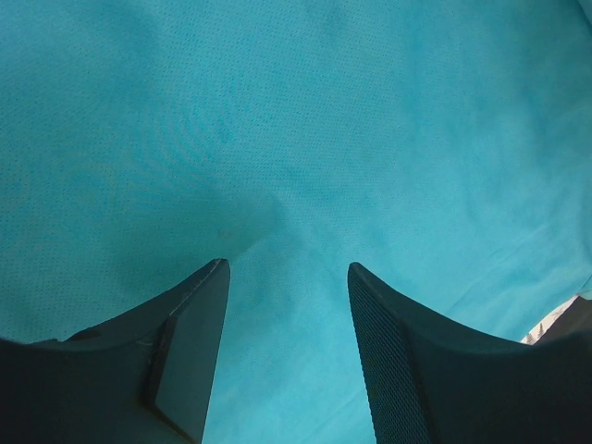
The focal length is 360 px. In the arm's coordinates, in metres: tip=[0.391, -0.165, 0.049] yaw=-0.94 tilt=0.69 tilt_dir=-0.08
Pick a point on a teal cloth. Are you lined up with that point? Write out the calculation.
Teal cloth: at (299, 139)
Spot straight below the gripper: (254, 241)
Error right in the image ≈ 0.022 m
Error up in the image ≈ 0.047 m
Image right, in the arm's axes = (cos(yaw), sin(yaw)) = (cos(-0.94), sin(-0.94)) = (0.590, -0.808)
Image up, in the arm's axes = (-sin(yaw), cos(yaw)) = (0.808, 0.590)
Move = error right × image right + error up × image up = 0.022 × (0.590, -0.808) + 0.047 × (0.808, 0.590) = (0.051, 0.010) m
Target = tip + move = (0.391, -0.165) + (0.051, 0.010) = (0.442, -0.155) m
Distance to move = √(0.051² + 0.010²) = 0.052 m
Lined up (within 0.02 m)? 0.052 ≥ 0.02, so no
